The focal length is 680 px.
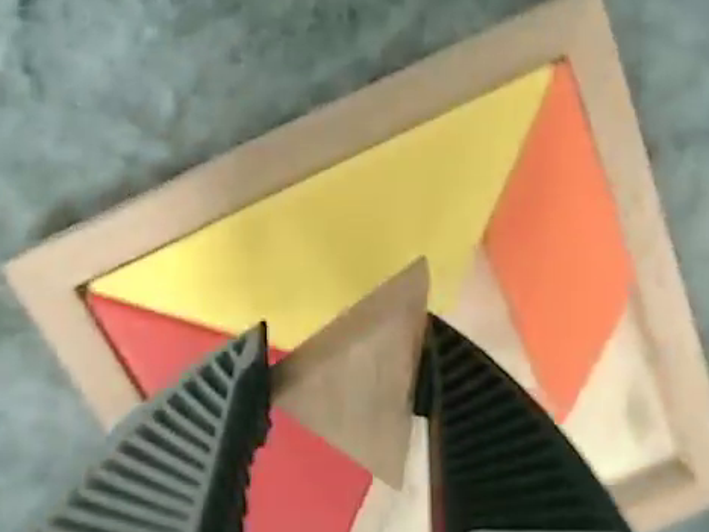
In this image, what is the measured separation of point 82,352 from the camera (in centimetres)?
13.2

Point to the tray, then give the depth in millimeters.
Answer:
(302, 153), 122 millimeters

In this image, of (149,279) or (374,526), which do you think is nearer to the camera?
(149,279)

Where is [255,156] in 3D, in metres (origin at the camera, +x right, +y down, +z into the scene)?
(-0.018, -0.019, 0.121)

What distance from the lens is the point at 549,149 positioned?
0.419 ft

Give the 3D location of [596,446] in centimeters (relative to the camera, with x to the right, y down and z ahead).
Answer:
(5.4, 4.0, 15.3)

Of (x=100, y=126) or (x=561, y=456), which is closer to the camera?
(x=561, y=456)

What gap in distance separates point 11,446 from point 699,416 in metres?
0.151

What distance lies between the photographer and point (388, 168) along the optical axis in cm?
12.4

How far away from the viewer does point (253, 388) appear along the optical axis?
0.111 metres

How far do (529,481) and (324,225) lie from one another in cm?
5.9

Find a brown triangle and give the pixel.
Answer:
[364, 388]

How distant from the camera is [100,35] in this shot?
0.411 feet

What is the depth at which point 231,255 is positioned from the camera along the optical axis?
5.03 inches

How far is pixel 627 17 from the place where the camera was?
0.419 feet

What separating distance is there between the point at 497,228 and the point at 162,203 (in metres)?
0.063

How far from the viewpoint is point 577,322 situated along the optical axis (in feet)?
0.460

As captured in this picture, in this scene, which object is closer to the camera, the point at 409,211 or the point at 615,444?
the point at 409,211
